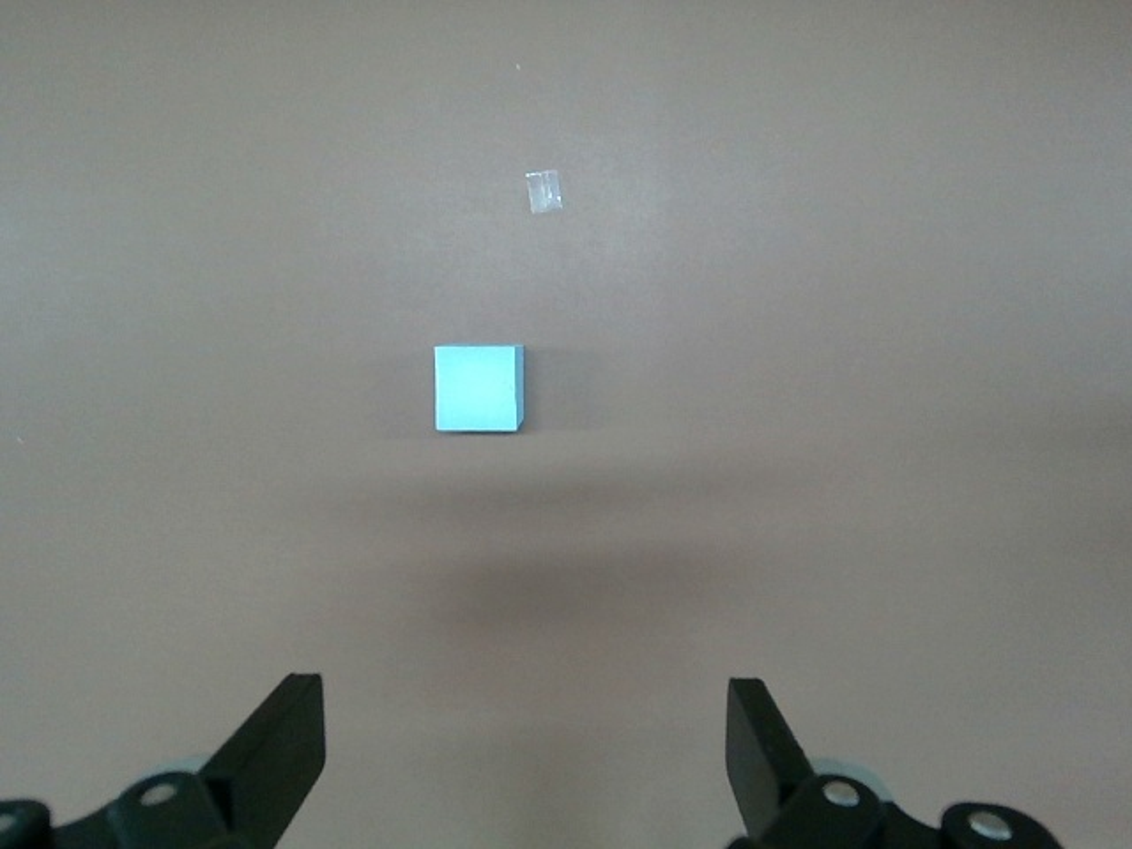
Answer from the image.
Does the small light sky-blue matte cube seen at (478, 375) measure wider than 1.9in across?
[a] Yes
[b] No
[a]
What distance is the small light sky-blue matte cube seen at (478, 375) from the camera at?
[a] 19.2in
[b] 10.6in
[c] 34.7in
[a]
